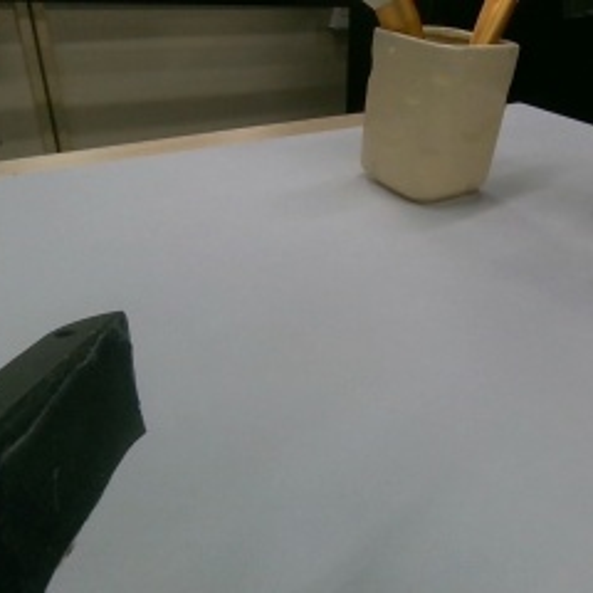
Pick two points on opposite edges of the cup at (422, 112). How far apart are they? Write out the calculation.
Actual span ~ 9.8 cm
Edge pixels: (366, 101), (499, 128)
Span in pixels = sqrt((499 - 366)**2 + (128 - 101)**2) = 136 px
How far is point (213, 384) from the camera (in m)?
0.22
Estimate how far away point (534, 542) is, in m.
0.17
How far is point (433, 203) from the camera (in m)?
0.40
